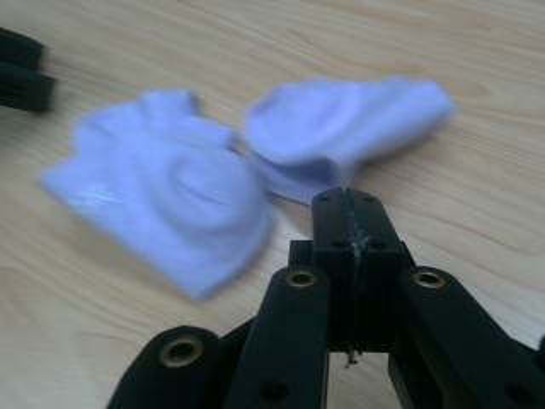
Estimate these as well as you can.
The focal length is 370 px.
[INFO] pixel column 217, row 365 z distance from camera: 0.058 m
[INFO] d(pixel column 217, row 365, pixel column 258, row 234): 0.114 m
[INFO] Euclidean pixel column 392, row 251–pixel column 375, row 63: 0.190 m
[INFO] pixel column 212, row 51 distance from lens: 0.263 m
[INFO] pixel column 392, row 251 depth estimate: 0.077 m
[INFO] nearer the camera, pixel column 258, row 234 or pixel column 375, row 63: Pixel column 258, row 234
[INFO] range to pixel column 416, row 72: 0.224 m
